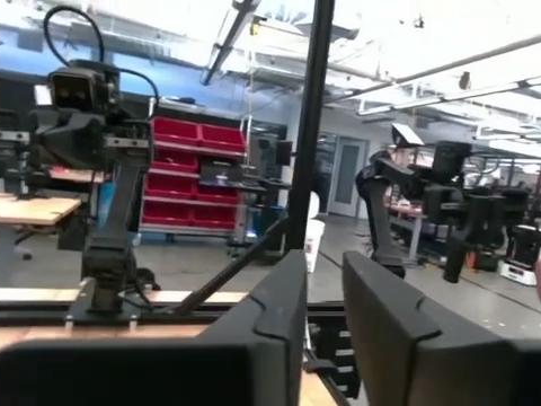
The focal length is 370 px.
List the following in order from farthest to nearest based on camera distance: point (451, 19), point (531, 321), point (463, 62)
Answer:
point (463, 62), point (451, 19), point (531, 321)

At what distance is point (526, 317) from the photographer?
11.765ft

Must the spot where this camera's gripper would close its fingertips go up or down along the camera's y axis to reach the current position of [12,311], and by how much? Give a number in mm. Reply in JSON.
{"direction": "down", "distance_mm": 180}

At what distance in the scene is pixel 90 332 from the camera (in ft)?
2.208

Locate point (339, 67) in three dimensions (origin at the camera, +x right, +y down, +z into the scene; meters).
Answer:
(1.006, -1.959, 5.220)

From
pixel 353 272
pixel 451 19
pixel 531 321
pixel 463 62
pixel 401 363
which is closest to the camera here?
pixel 401 363

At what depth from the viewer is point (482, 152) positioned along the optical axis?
5.161 m

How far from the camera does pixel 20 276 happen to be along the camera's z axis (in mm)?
3140

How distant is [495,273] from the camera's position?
17.020 ft

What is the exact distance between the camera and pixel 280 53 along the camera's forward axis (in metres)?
4.899

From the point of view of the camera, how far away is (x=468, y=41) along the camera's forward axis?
4.331 metres

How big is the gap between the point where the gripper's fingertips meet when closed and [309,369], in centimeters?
58.2

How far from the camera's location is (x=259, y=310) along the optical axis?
0.227ft

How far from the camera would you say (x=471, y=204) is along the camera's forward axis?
0.580 metres

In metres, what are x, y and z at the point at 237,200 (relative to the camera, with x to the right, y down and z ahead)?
(-0.441, -0.036, 4.991)

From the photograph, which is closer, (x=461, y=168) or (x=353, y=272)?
(x=353, y=272)

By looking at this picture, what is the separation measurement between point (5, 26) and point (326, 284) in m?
4.955

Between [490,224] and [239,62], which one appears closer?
[490,224]

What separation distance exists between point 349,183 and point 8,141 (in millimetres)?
5415

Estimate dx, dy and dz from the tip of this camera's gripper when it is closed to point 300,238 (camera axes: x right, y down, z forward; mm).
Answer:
(49, 57, 677)

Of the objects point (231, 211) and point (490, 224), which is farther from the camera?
point (231, 211)

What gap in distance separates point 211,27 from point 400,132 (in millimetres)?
3026

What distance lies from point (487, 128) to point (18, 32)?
6427mm

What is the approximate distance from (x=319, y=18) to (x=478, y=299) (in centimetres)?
426.1

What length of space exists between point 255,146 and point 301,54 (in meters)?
1.368

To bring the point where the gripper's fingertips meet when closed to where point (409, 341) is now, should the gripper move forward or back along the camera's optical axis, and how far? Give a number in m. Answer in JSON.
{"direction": "back", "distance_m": 0.051}

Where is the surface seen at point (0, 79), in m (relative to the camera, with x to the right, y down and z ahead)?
(-3.219, -1.475, 4.539)
